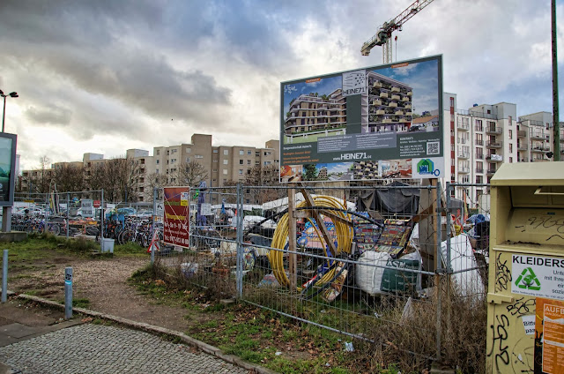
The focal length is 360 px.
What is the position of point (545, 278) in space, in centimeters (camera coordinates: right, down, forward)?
(215, 74, 296)

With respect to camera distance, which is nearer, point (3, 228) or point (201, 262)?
point (201, 262)

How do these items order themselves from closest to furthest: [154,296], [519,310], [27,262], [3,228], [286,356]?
[519,310] < [286,356] < [154,296] < [27,262] < [3,228]

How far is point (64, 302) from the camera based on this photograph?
21.0 feet

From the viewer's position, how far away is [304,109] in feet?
25.1

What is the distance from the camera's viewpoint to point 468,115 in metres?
71.5

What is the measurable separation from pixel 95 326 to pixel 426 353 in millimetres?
4687

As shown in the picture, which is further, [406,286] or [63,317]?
[63,317]

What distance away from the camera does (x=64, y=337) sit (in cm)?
512

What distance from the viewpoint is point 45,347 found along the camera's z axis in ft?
15.7

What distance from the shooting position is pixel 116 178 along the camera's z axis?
50281mm

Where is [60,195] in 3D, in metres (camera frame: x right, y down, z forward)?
(-10.03, 0.38, 16.42)

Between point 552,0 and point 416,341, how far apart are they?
11983 mm

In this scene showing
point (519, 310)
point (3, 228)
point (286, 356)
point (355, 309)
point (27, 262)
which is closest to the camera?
point (519, 310)

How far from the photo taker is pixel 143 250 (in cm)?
1415

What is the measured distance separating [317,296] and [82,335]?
3.50 metres

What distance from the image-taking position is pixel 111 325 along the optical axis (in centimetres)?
557

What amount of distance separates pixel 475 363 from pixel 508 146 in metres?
84.3

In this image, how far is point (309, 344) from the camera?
15.4 ft

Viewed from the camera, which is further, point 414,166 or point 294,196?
point 294,196

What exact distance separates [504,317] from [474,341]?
27.0 inches

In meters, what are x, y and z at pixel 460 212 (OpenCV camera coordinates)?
(2.20, 0.31, 4.47)

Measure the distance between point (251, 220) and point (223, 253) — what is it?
214 cm
